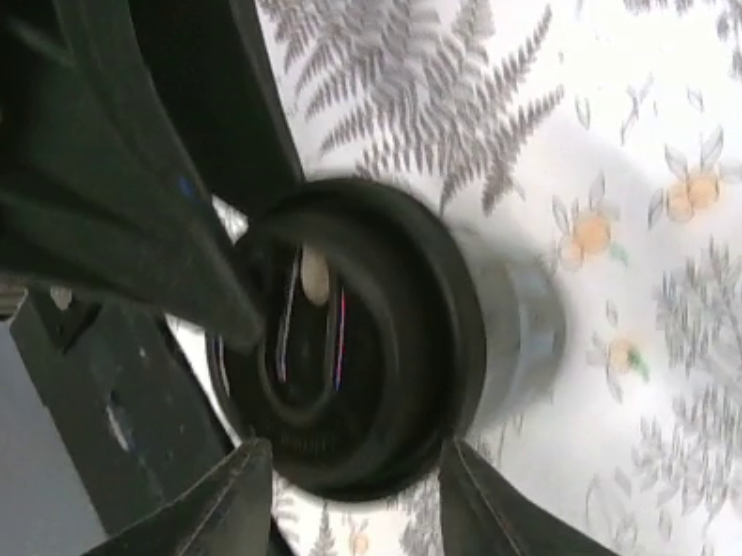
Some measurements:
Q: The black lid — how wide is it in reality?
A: 6.0 centimeters
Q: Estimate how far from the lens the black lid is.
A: 17.6 centimeters
